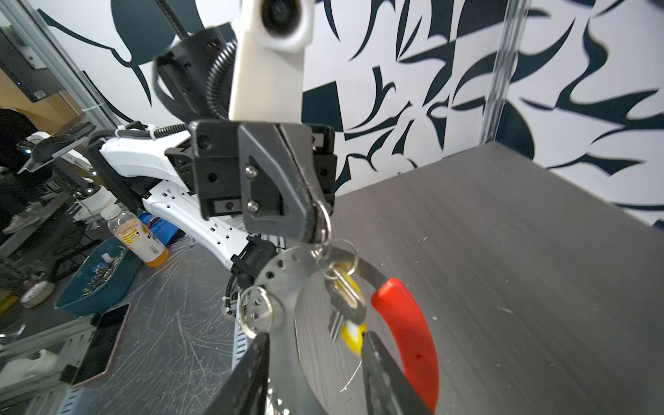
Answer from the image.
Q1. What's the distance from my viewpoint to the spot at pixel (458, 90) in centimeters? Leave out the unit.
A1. 68.5

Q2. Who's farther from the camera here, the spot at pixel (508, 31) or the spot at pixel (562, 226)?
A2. spot at pixel (508, 31)

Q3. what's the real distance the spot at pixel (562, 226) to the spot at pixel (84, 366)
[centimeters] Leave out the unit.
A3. 106.6

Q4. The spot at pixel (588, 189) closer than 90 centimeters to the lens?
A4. Yes

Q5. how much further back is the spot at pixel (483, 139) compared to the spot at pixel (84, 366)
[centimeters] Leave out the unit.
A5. 27.2

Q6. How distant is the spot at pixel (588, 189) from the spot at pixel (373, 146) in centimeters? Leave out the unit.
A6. 52.1

